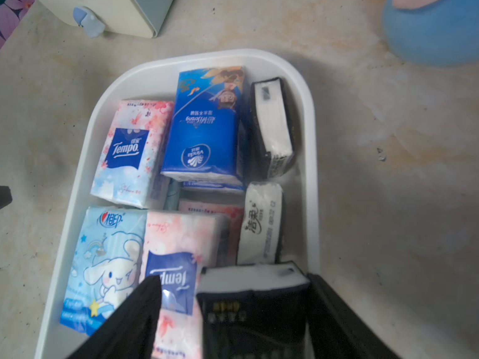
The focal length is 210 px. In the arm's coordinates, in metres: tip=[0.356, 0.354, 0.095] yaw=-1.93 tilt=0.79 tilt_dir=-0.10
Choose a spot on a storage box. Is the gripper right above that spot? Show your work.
Storage box: at (311, 179)
Going straight down, the gripper lands at: (225, 288)
Gap right in the picture ≈ 0.043 m
Gap up in the picture ≈ 0.048 m
Picture right, in the arm's axes = (cos(yaw), sin(yaw)) = (cos(-1.93), sin(-1.93)) = (-0.352, -0.936)
Picture up, in the arm's axes = (-sin(yaw), cos(yaw)) = (0.936, -0.352)
Move = gap right × picture right + gap up × picture up = 0.043 × (-0.352, -0.936) + 0.048 × (0.936, -0.352) = (0.030, -0.057) m
Target = tip + move = (0.356, 0.354) + (0.030, -0.057) = (0.386, 0.297) m
Length of the move = √(0.030² + (-0.057)²) = 0.064 m
Lined up (within 0.02 m)? 0.064 ≥ 0.02, so no
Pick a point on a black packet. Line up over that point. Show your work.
Black packet: at (251, 309)
Going straight down, the gripper lands at: (225, 288)
Gap right in the picture ≈ 0.013 m
Gap up in the picture ≈ -0.005 m
Picture right, in the arm's axes = (cos(yaw), sin(yaw)) = (cos(-1.93), sin(-1.93)) = (-0.352, -0.936)
Picture up, in the arm's axes = (-sin(yaw), cos(yaw)) = (0.936, -0.352)
Move = gap right × picture right + gap up × picture up = 0.013 × (-0.352, -0.936) + (-0.005) × (0.936, -0.352) = (-0.009, -0.010) m
Target = tip + move = (0.356, 0.354) + (-0.009, -0.010) = (0.347, 0.344) m
Length of the move = √((-0.009)² + (-0.010)²) = 0.013 m
Already lined up (within 0.02 m)? 0.013 < 0.02, so yes
